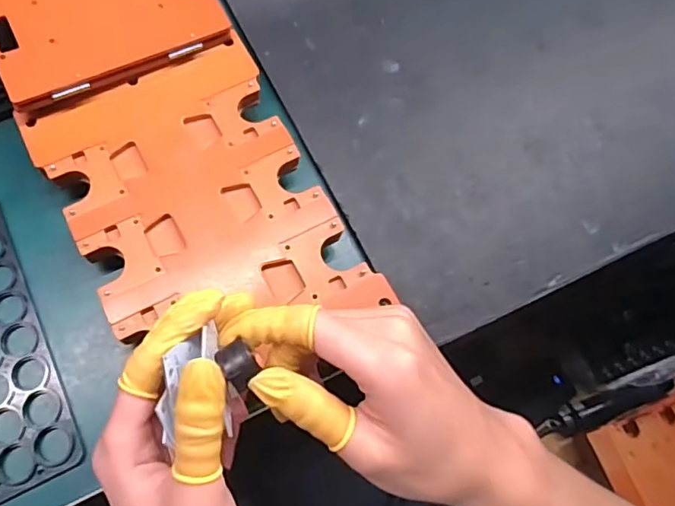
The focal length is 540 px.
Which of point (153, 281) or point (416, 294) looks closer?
point (153, 281)

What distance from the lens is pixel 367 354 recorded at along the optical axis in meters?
0.232

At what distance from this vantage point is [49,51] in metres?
0.336

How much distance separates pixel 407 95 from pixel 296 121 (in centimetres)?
9.1

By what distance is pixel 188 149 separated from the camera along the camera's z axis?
354mm

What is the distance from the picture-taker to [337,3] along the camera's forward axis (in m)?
0.450

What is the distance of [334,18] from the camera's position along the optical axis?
445 millimetres

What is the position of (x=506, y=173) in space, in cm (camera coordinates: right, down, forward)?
(12.2, -6.0, 41.9)

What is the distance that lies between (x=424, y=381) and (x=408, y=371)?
0.012 m

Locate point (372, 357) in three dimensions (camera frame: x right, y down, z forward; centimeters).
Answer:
(1.3, 4.3, 23.2)

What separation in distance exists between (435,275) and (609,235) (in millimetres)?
131

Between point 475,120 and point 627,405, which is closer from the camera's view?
point 475,120

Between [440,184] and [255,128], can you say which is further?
[440,184]

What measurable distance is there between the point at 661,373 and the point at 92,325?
892mm

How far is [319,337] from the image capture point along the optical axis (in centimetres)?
23.4

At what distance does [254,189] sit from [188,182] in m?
0.045

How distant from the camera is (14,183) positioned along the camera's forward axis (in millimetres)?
357

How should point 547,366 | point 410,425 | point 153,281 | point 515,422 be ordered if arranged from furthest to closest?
point 547,366
point 153,281
point 515,422
point 410,425

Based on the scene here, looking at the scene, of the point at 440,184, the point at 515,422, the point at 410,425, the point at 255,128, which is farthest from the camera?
the point at 440,184

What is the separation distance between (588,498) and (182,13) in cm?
39.1

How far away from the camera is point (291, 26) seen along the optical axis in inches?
17.07

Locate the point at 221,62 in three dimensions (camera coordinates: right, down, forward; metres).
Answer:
(-0.084, -0.138, 0.376)

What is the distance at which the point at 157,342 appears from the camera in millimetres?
227
